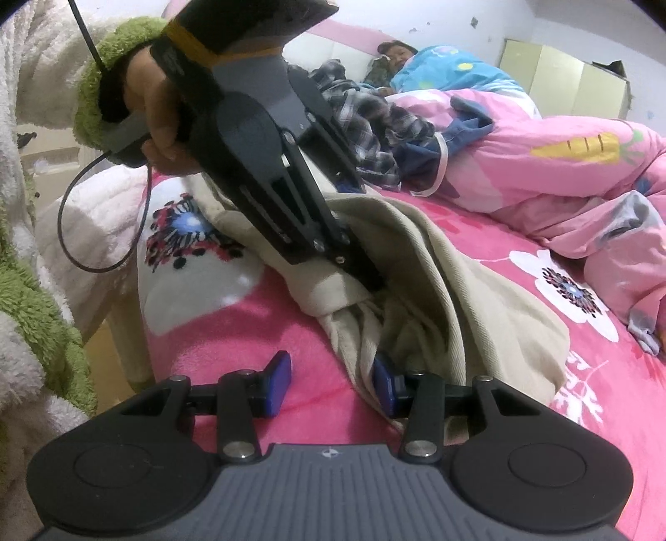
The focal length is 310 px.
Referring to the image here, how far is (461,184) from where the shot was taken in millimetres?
541

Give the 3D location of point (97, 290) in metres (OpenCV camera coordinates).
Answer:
(-0.299, 0.006, 0.317)

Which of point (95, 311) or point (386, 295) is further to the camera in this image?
point (95, 311)

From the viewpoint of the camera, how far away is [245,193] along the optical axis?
0.406ft

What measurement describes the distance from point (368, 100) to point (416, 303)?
0.485 m

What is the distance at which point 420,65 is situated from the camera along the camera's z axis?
94.8 centimetres

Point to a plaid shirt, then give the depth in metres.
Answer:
(366,125), 0.510 metres

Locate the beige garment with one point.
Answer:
(479, 291)

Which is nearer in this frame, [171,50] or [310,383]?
[171,50]

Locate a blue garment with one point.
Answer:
[462,125]

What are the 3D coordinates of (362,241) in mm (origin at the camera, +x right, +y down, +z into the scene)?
(18, -25, 173)

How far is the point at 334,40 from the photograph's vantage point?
1.146 meters

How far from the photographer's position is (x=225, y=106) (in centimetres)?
10.9

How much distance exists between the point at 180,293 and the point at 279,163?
0.383 ft

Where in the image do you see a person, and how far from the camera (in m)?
(400,54), 1.097 m

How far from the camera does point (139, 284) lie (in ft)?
0.779

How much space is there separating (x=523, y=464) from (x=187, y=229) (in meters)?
0.272

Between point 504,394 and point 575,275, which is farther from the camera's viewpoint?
point 575,275

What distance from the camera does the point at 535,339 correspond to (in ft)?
0.585

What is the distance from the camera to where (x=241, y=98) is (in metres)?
0.117

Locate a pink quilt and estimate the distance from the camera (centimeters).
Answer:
[562, 167], 43.7 centimeters

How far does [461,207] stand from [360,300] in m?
0.512
